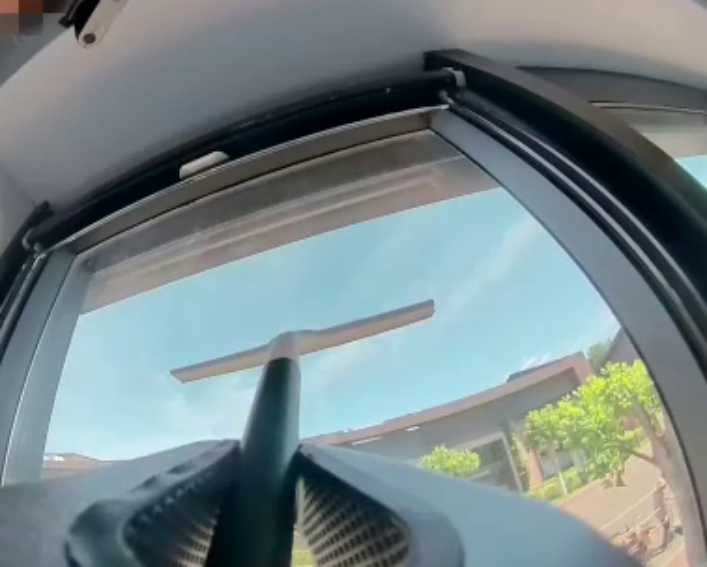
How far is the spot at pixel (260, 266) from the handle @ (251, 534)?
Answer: 13.6 inches
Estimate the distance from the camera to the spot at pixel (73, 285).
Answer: 14.0 inches
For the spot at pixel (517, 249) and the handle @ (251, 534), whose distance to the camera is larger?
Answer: The spot at pixel (517, 249)
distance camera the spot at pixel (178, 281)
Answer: 15.0 inches
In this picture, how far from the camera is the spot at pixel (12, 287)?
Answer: 9.7 inches
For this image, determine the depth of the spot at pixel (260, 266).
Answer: 15.1 inches
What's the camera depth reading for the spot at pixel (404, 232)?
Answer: 14.9 inches
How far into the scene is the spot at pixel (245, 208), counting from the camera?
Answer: 17.0 inches
